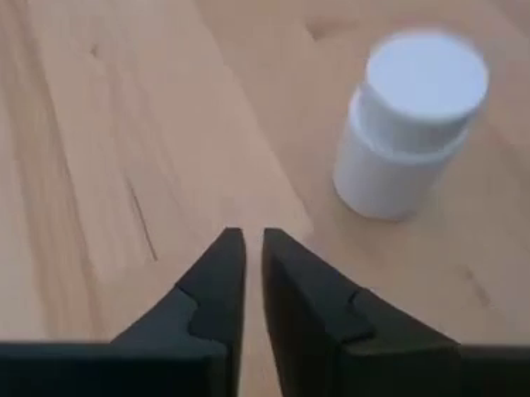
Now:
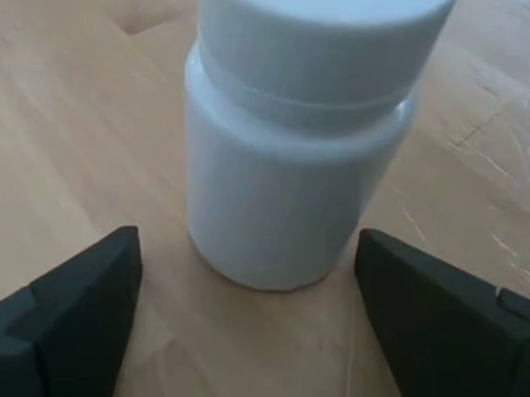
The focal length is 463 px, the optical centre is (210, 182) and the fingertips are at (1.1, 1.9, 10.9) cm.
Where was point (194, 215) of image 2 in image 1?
[342, 176]
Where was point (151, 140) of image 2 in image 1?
[320, 117]
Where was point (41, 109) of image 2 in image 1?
[255, 88]
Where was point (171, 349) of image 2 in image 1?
[312, 234]
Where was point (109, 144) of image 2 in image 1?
[294, 116]
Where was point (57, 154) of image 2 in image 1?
[263, 119]
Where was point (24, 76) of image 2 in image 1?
[243, 65]
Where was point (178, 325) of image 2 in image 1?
[317, 224]
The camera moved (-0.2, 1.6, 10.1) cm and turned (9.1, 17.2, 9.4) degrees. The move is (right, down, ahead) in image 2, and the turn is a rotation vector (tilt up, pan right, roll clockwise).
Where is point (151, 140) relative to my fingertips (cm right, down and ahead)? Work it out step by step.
Same point in image 1: (320, 117)
Lens distortion: small
With the camera's turn undone = (320, 117) rotated by (-9.1, -17.2, -9.4) degrees = (173, 187)
Disparity in y = 187 - 140 = 47 px
Pixels from centre = 187 - 182 = 5 px
Depth = (focal length × move down - pixels from centre × move ahead) / disparity = (463 × 1.6 - 5 × 10.1) / 47 = (740.8 - 50.5) / 47 = 690.3 / 47 = 14.7 cm
Right of the camera = (x - centre x) × depth / focal length = (151 - 210) × 14.7 / 463 = -1.9 cm
Down from the camera = (y - centre y) × depth / focal length = (140 - 182) × 14.7 / 463 = -1.3 cm
Offset = (right, down, depth) - fingertips = (-1.9, -1.3, 14.7) - (1.1, 1.9, 10.9) = (-3.0, -3.2, 3.8) cm
Would the fingertips close on that exact spot? no
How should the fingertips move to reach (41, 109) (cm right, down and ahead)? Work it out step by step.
Same point in image 1: (255, 88)
Lens distortion: small
With the camera's turn undone = (255, 88) rotated by (-9.1, -17.2, -9.4) degrees = (105, 167)
Disparity in x = 105 - 41 = 64 px
Pixels from centre = 105 - 210 = -105 px
Depth = (focal length × move right - pixels from centre × move ahead) / disparity = (463 × (-0.2) - (-105) × 10.1) / 64 = (-92.6 - (-1060.5)) / 64 = 967.9 / 64 = 15.1 cm
Right of the camera = (x - centre x) × depth / focal length = (41 - 210) × 15.1 / 463 = -5.5 cm
Down from the camera = (y - centre y) × depth / focal length = (109 - 182) × 15.1 / 463 = -2.4 cm
Offset = (right, down, depth) - fingertips = (-5.5, -2.4, 15.1) - (1.1, 1.9, 10.9) = (-6.6, -4.3, 4.2) cm
Would the fingertips close on that exact spot? no
